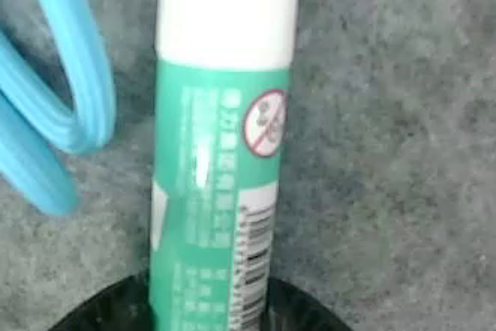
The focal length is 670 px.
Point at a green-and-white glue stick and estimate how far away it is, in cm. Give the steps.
Location: (212, 207)
Endpoints: (154, 159), (280, 167)
Size in pixels = sqrt((280 - 154)**2 + (167 - 159)**2) = 126 px
Actual size ~ 2.0 cm
Depth = focal length * actual size / size in pixels = 670 * 2.0 / 126 = 10.6 cm
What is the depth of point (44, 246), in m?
0.125
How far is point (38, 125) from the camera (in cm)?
11.2
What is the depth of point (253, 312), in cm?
11.4
